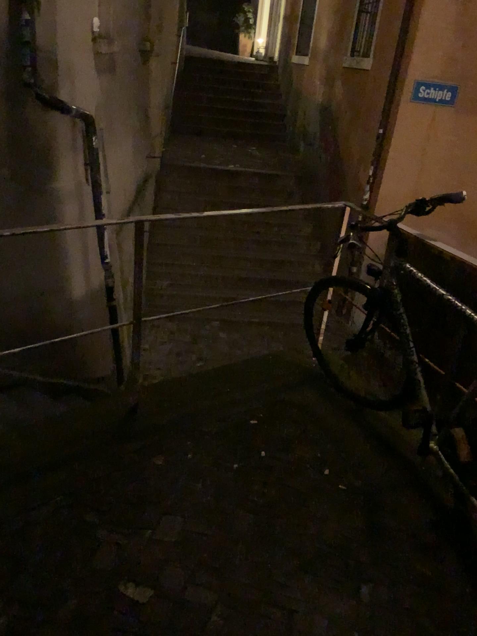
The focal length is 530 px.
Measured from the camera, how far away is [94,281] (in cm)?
411

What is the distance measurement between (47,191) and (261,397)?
194 cm

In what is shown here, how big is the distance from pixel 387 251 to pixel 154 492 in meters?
1.39

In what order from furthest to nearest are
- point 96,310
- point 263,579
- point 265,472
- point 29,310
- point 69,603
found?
point 96,310
point 29,310
point 265,472
point 263,579
point 69,603

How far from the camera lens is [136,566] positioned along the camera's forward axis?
5.45 ft

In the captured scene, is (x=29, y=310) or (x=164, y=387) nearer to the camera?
(x=164, y=387)

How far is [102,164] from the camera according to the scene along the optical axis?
3854 millimetres

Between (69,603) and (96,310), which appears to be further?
(96,310)

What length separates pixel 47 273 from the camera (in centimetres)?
363

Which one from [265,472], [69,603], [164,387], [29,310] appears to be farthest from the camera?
[29,310]

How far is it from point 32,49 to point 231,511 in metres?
2.68

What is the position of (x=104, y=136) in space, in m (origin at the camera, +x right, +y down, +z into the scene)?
(-1.02, -1.33, 4.02)

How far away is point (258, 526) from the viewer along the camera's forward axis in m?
1.86

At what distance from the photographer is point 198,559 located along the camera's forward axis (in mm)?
1713

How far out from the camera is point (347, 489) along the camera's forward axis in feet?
6.84

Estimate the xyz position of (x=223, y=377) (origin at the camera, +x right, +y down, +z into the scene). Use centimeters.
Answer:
(-7, 35, 274)

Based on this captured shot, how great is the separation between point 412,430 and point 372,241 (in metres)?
0.87

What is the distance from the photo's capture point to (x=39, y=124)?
125 inches

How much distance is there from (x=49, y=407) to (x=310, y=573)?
182 cm

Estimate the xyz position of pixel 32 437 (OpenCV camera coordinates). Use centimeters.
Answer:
(-84, 52, 216)

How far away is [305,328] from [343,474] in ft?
2.64

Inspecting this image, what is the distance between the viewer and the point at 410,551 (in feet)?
6.04
